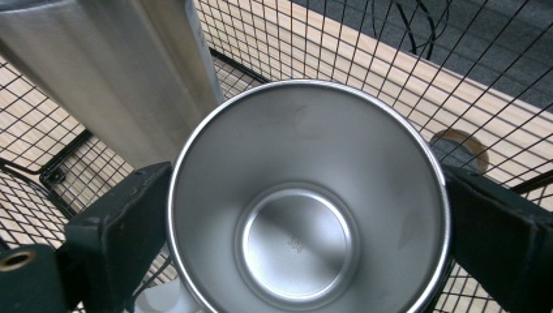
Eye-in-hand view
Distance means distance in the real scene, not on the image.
Prompt: How far does the point at (440, 93) sit from the point at (77, 82)? Use a full sentence.
Response: In the real scene, the point at (77, 82) and the point at (440, 93) are separated by 0.29m, point to point.

Prompt: how far is it the point at (134, 71) to the point at (314, 24)
Use a full sentence.
Response: Taking depth into account, the point at (134, 71) and the point at (314, 24) are 0.25m apart.

Prompt: Can you tell if the point at (134, 71) is closer to the camera than the point at (68, 111)?
Response: yes

Prompt: Need to know the nearer one: the point at (77, 82) or the point at (205, 31). Use a full sentence.
Response: In the depth comparison of the point at (77, 82) and the point at (205, 31), the closer one is the point at (77, 82).

